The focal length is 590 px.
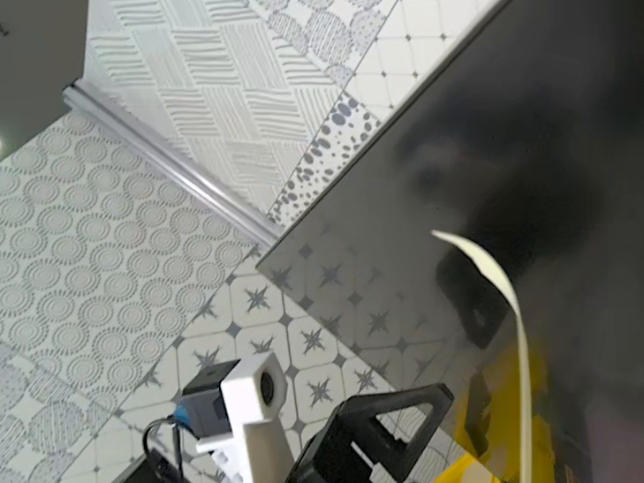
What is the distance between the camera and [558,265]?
212 millimetres

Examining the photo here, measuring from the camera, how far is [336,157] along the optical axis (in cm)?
86.7

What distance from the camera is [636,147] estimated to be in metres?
0.14

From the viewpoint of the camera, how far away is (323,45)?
721 mm

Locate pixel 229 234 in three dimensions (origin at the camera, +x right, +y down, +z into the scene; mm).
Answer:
(-139, -15, 1110)

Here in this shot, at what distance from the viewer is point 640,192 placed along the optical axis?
150 millimetres

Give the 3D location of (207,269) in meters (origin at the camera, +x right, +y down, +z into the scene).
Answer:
(-0.168, 0.039, 1.083)

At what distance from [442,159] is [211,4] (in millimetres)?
644

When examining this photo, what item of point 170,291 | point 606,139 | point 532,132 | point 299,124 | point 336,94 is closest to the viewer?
point 606,139

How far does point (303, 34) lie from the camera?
2.390 feet

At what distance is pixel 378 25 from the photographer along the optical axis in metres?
0.65

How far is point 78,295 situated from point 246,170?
281mm

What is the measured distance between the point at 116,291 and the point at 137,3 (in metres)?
0.40

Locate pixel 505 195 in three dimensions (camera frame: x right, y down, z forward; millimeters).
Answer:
(65, -15, 203)

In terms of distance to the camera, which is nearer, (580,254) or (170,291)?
(580,254)

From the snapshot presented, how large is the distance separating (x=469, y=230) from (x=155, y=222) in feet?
2.93

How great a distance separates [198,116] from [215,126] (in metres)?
0.03

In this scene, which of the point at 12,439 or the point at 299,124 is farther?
the point at 12,439

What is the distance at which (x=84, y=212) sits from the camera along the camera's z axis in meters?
1.06

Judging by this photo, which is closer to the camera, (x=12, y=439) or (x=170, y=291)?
(x=12, y=439)

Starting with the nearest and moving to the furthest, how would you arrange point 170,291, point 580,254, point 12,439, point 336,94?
point 580,254 → point 336,94 → point 12,439 → point 170,291

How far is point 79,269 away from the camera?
1.03 m

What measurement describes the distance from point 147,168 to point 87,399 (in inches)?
13.50
